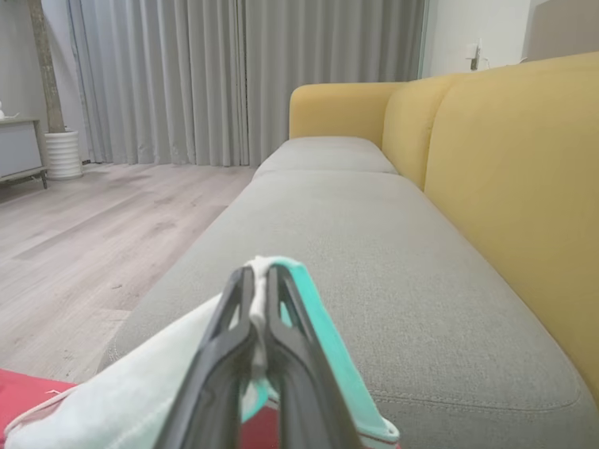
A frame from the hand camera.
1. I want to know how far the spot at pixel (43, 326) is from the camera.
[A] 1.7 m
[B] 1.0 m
B
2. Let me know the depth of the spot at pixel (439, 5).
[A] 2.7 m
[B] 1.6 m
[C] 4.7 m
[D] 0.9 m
A
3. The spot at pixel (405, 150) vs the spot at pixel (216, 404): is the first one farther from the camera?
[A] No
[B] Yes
B
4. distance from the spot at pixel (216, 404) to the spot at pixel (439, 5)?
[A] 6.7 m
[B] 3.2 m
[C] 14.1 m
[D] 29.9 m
B
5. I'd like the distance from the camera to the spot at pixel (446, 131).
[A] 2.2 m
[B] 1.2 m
B
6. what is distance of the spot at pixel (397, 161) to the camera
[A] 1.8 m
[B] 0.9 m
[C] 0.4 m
A
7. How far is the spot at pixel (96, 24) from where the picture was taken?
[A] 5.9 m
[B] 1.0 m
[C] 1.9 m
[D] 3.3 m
D
